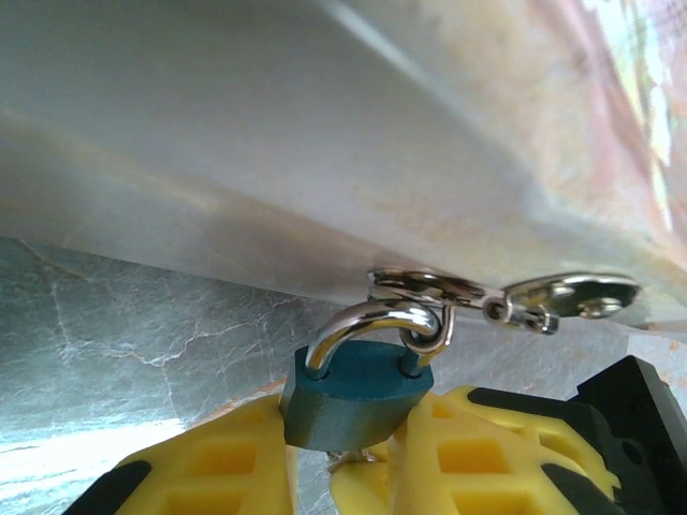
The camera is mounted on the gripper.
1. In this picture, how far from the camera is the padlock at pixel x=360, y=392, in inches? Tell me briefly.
Around 3.0 inches.
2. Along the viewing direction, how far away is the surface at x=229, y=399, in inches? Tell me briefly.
Depth: 6.0 inches.
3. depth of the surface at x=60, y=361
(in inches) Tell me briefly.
Around 4.5 inches.
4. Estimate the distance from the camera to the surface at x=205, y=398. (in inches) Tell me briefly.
That's 5.7 inches.
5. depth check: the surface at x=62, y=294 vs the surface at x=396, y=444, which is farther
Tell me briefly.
The surface at x=62, y=294 is further away.
